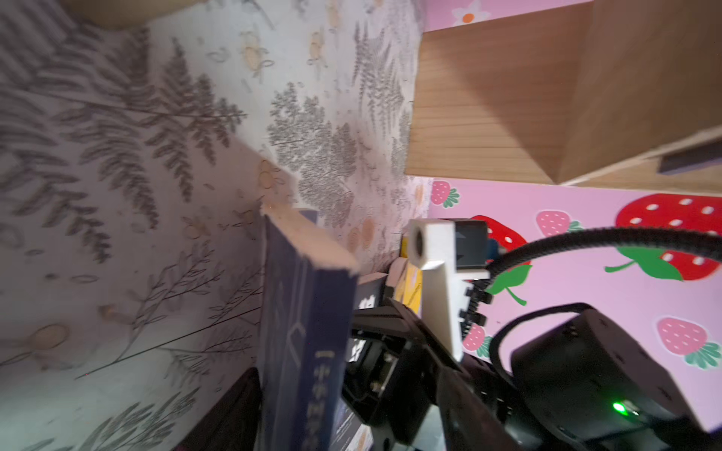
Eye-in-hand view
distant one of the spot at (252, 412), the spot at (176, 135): spot at (176, 135)
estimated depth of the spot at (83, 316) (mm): 89
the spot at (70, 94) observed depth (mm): 79
